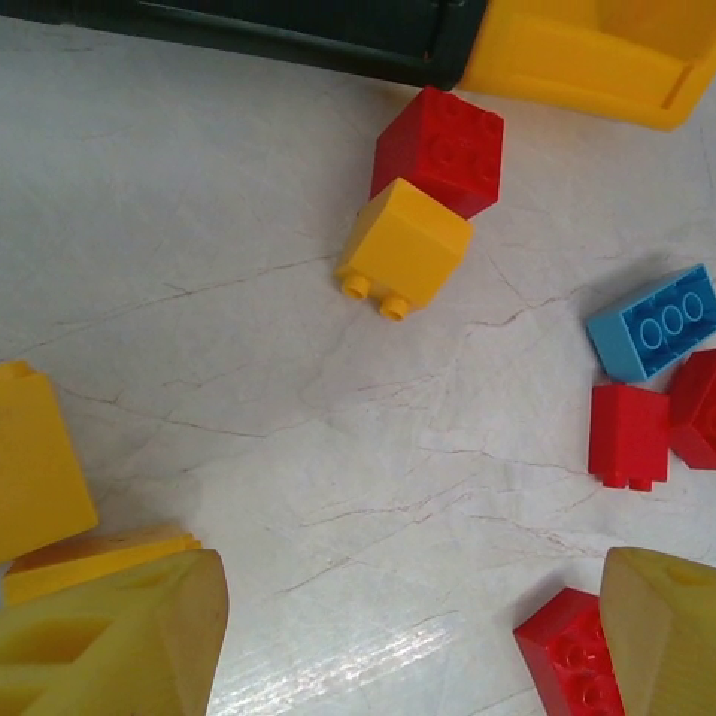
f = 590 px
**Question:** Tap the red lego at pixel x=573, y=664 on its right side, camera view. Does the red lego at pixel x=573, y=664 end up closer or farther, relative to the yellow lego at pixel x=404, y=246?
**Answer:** closer

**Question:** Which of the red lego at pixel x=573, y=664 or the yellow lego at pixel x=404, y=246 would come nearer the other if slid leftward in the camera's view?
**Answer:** the red lego

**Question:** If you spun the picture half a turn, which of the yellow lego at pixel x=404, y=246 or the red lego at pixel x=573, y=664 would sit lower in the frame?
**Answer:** the yellow lego

